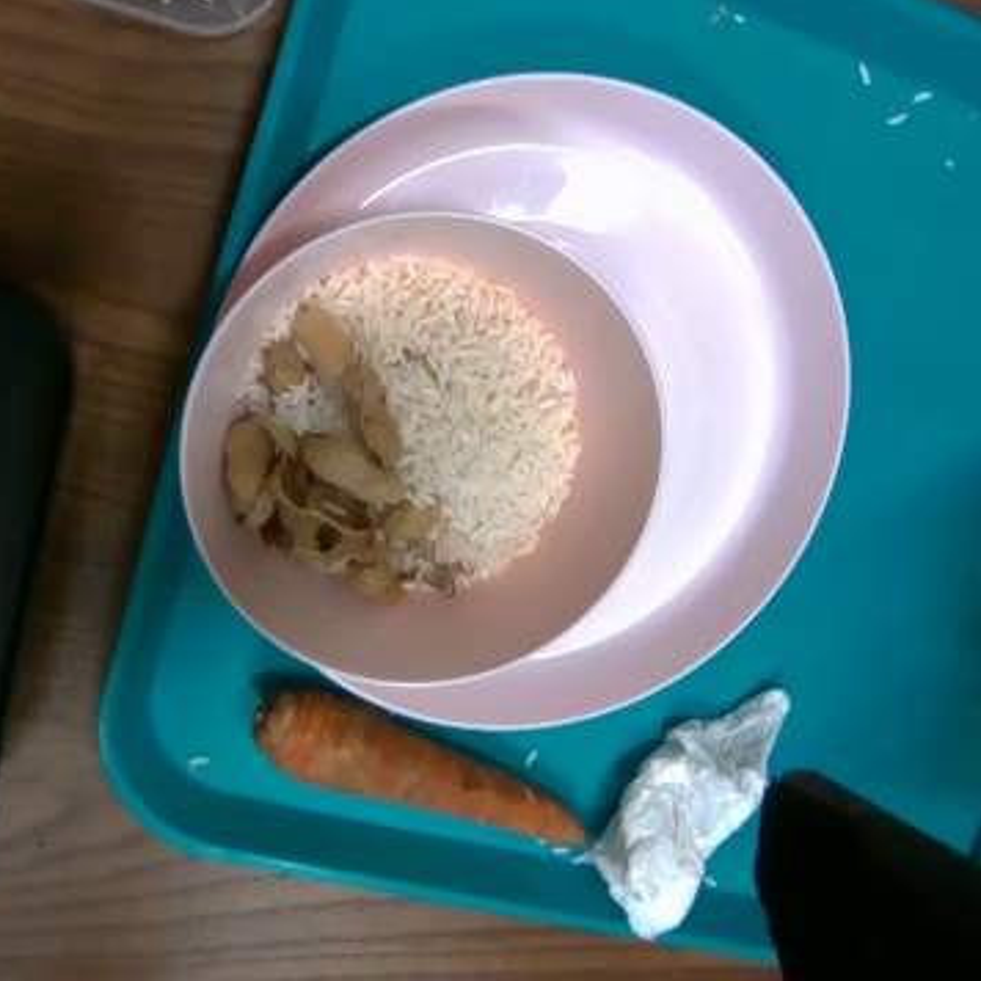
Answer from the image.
> Which vertical line of a 3x3 composition grid lies farther from the carrot: right or left?
a) right
b) left
a
> Placing a thin print of this photo face up on a lightbox and looking down, which side would the carrot appear on: left or right?
a) right
b) left
b
